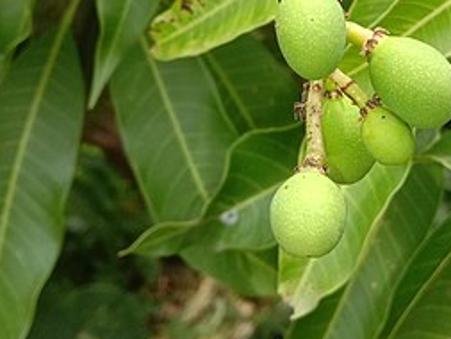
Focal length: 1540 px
Do you know how wide the unripe mango fruit at (307,214) is?
Somewhere near 3.2 centimeters.
Tell me the distance from the viewpoint to the small green mango at (311,29).
Close to 55.5 centimeters.
Tell me the distance between the camera and the unripe mango fruit at (307,214).
The camera is 55.6 centimeters from the unripe mango fruit at (307,214).
